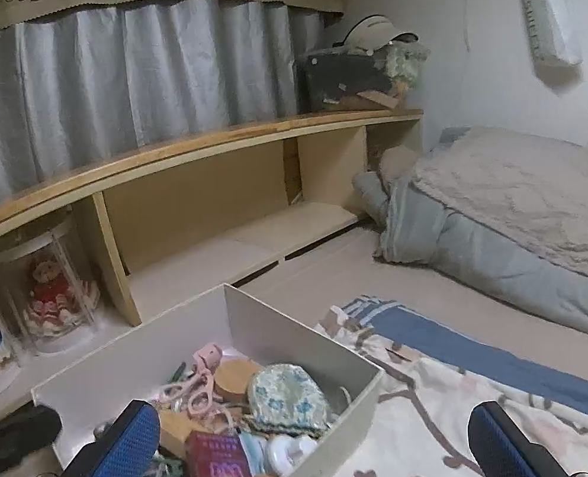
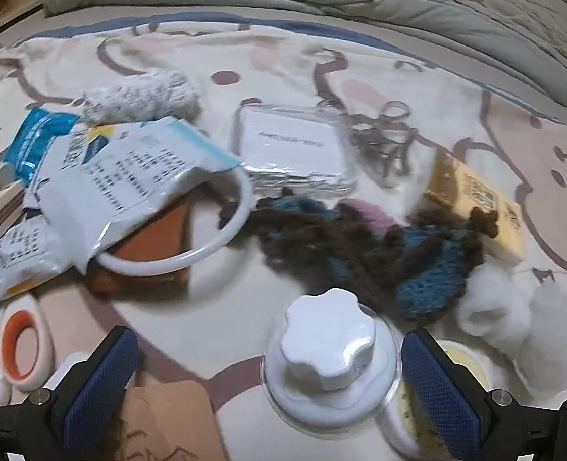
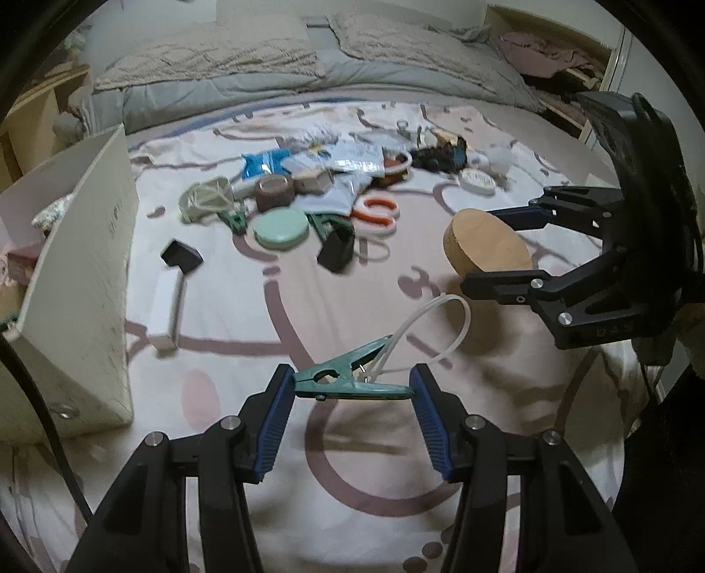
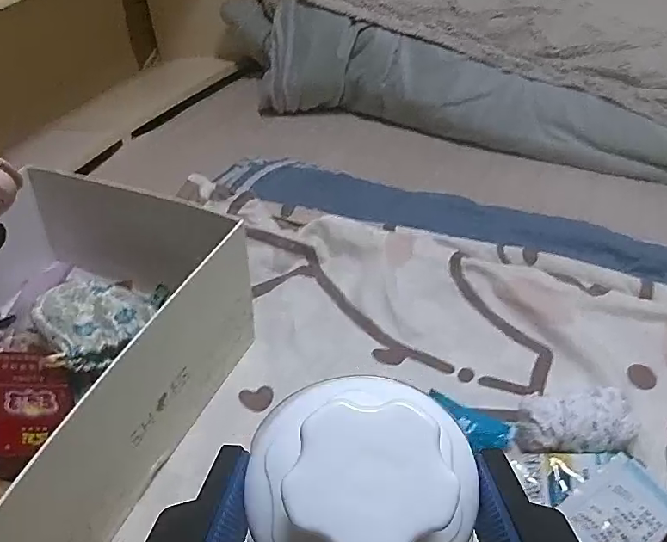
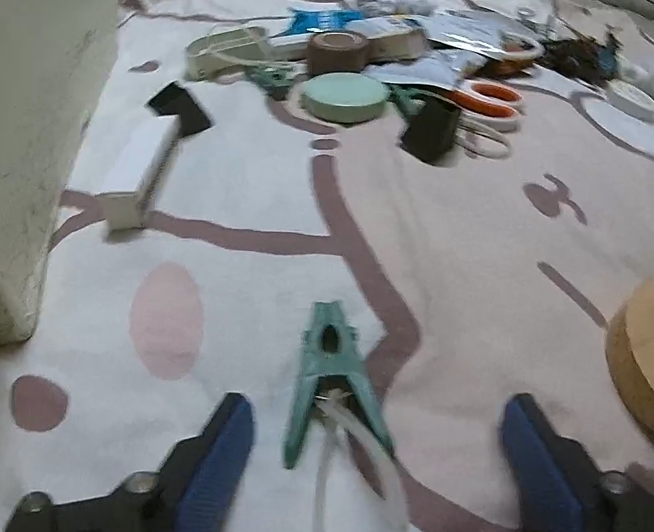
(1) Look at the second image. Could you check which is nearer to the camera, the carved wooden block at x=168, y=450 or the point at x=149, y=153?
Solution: carved wooden block at x=168, y=450
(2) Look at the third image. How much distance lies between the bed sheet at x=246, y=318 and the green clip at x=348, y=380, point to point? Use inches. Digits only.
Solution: 4.0
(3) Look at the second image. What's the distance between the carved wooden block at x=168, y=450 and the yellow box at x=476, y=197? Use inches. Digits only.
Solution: 6.3
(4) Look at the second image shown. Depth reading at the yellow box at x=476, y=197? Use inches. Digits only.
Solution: 5.0
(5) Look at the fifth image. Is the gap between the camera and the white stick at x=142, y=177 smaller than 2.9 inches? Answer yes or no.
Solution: No
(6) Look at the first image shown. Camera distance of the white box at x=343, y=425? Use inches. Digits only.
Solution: 10.8
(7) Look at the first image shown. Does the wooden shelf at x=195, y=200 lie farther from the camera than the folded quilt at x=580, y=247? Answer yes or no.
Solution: Yes
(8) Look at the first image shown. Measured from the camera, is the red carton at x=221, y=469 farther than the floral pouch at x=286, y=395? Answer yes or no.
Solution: No
